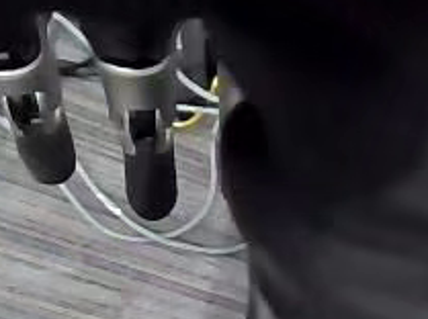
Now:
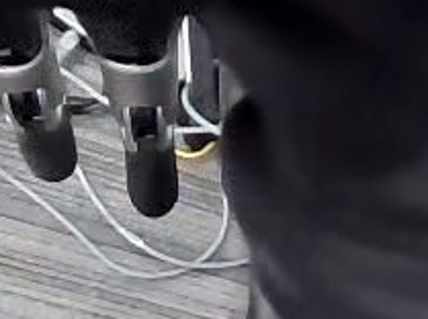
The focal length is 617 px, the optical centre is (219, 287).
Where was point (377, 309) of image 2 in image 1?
on the gripper
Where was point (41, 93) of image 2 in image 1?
on the gripper
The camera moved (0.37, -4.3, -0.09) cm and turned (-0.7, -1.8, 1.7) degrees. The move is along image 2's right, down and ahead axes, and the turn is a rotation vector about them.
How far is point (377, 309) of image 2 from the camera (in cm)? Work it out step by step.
In image 1: it moves with the camera, so can't triangulate
Depth ≈ 8.2 cm
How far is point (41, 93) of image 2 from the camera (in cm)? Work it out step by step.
In image 1: it moves with the camera, so can't triangulate
Depth ≈ 15.2 cm
